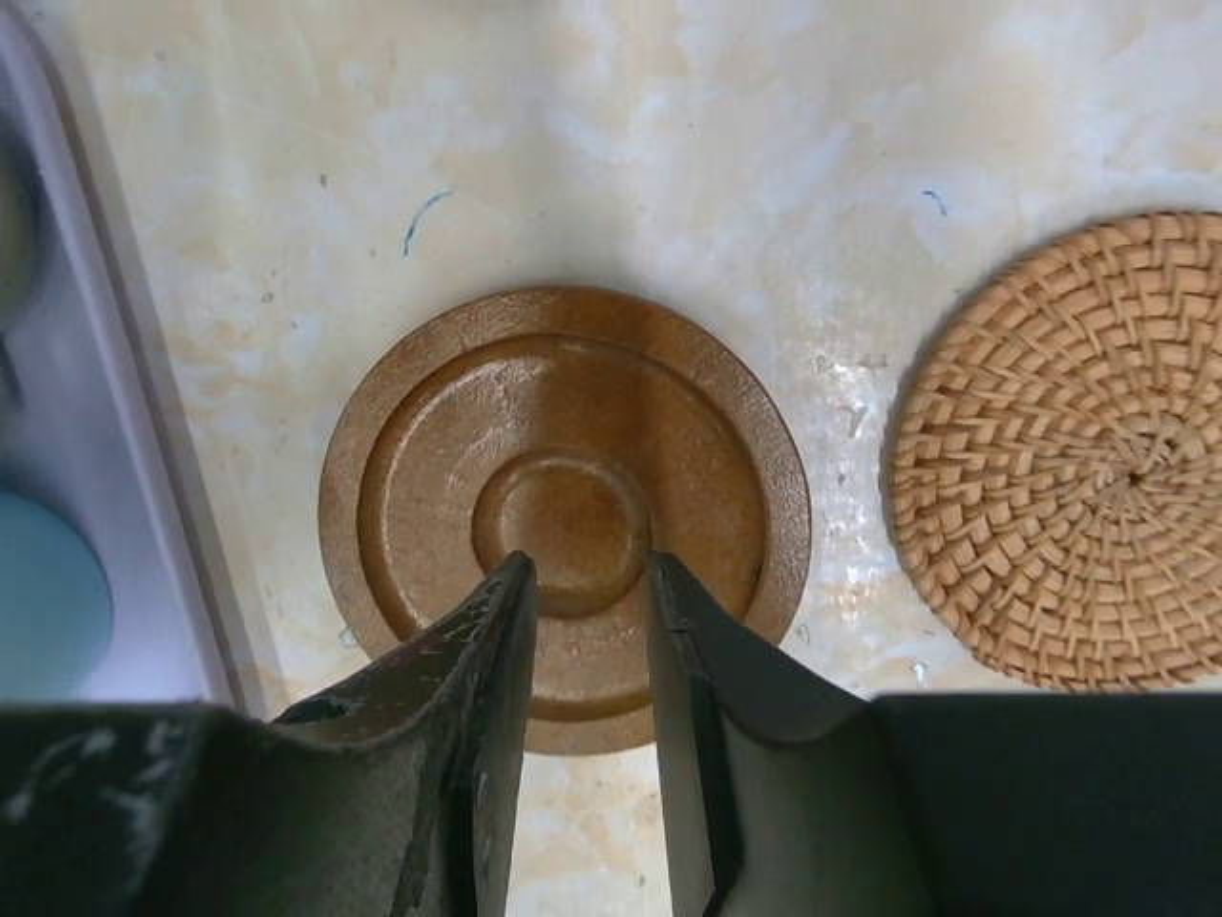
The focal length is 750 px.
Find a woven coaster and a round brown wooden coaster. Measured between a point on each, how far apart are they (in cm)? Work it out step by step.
Woven coaster: at (1058, 457), depth ~ 16.0 cm
Round brown wooden coaster: at (569, 425), depth ~ 16.1 cm
Difference across the image ~ 10.6 cm
Depth difference = 16.1 - 16.0 = 0.1 cm
Distance = sqrt(difference across the image**2 + depth difference**2) = sqrt(10.6**2 + 0.1**2) = 10.6 cm
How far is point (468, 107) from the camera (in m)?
0.154
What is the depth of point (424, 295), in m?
0.164
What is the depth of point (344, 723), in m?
0.068
